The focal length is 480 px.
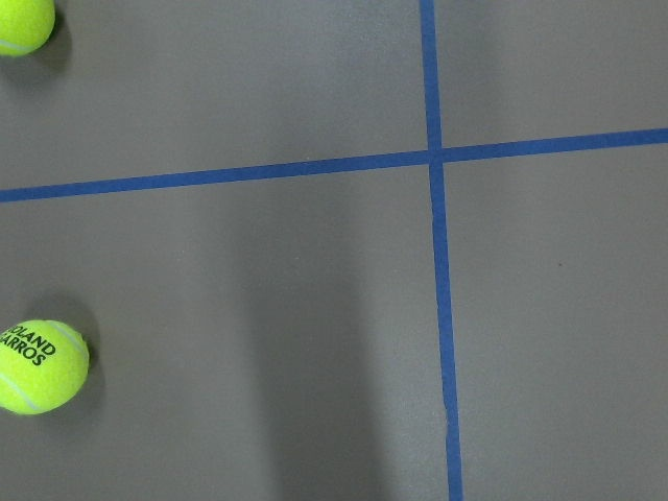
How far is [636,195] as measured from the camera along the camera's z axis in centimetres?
33.2

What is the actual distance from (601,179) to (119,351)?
0.39 meters

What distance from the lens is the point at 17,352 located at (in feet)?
1.09

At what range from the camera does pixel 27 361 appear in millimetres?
332

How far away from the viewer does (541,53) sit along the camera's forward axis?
13.26 inches

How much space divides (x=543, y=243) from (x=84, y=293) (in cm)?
35.8

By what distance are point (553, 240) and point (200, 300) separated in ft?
0.88

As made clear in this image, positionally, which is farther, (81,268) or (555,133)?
(81,268)

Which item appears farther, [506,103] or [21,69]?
[21,69]

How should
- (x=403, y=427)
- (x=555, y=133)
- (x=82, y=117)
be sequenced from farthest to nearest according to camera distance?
(x=82, y=117) > (x=403, y=427) > (x=555, y=133)

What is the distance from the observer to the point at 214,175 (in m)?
0.37

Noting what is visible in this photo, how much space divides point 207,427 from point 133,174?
0.21 metres

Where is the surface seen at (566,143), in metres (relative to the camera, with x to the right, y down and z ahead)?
(0.163, -0.074, 0.337)

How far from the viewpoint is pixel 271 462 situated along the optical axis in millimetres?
376

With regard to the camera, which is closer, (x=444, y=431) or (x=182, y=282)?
(x=444, y=431)

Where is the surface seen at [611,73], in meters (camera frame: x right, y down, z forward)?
(0.191, -0.121, 0.331)

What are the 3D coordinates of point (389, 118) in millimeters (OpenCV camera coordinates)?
(41, -96, 353)

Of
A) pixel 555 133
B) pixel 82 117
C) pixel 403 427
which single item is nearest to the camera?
pixel 555 133

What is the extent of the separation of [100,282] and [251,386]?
0.15 meters

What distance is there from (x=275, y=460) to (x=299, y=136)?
0.25m

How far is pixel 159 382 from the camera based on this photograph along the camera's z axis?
386mm

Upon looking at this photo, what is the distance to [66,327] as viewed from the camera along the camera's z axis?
0.37 m

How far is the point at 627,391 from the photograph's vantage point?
0.34 metres
